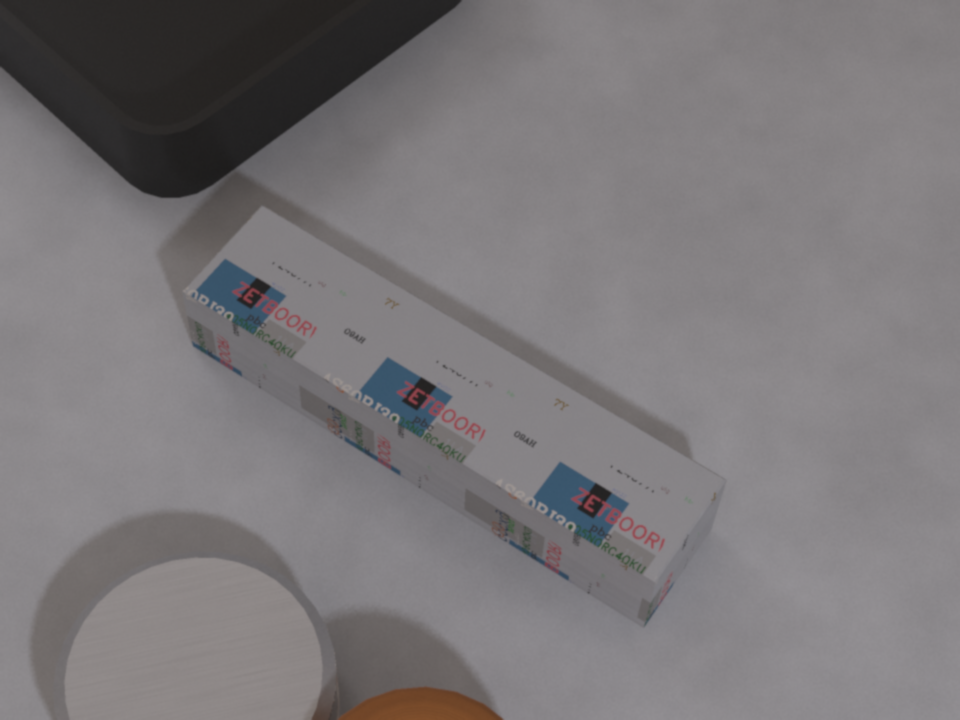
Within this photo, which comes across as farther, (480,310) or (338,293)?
(480,310)

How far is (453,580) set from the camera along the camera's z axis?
24.34 inches

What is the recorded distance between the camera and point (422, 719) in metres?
0.526

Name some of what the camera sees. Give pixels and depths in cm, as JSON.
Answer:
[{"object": "box", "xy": [454, 413], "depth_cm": 60.8}]

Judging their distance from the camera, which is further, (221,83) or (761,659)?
(221,83)

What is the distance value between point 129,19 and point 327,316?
0.603 feet

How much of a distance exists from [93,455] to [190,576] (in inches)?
3.20

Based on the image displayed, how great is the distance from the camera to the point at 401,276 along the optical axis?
680 millimetres

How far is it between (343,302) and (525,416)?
0.244ft

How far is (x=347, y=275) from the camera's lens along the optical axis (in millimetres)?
635

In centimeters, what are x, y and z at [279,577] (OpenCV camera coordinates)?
(-6.2, 6.8, 58.1)

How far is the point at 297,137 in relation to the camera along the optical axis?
71.2 centimetres

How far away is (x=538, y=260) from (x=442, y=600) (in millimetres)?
140

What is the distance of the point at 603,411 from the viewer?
0.611 m

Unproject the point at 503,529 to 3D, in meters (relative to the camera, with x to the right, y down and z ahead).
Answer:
(0.008, 0.056, 0.619)

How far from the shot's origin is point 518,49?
29.04 inches

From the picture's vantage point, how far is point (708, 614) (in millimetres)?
615

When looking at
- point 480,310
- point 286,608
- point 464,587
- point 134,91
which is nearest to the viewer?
point 286,608
